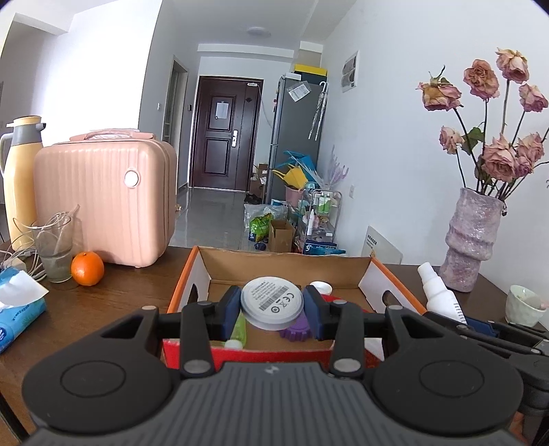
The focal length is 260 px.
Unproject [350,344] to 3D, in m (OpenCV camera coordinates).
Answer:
(0.023, 0.035, 0.070)

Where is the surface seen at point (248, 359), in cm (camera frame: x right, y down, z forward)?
(-2.4, 12.4, 22.1)

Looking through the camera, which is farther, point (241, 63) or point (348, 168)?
point (241, 63)

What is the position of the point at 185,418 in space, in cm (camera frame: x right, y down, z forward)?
(-1.8, 3.9, 3.9)

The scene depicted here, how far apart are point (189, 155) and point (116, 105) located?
7.595 ft

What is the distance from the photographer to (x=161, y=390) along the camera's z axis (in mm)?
47

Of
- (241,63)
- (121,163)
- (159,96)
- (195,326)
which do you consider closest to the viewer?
(195,326)

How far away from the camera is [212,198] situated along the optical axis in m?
4.131

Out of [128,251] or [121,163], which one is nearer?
[121,163]

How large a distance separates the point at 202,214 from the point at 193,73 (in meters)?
2.572

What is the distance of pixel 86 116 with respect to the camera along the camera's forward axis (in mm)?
2075

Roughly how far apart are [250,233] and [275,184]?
0.754 metres

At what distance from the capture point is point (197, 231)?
276.6cm

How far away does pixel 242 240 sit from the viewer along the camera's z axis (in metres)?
2.683

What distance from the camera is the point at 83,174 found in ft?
1.158

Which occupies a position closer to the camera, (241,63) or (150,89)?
(150,89)

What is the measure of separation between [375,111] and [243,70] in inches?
135.76

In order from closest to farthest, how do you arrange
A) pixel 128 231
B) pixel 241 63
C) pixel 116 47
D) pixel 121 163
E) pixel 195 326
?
pixel 195 326
pixel 121 163
pixel 128 231
pixel 116 47
pixel 241 63

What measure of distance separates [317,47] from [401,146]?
2786 mm

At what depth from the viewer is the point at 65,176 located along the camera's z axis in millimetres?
347

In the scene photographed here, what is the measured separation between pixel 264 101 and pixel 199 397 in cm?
478.4

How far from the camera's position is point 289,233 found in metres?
2.267

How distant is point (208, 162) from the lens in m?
4.541
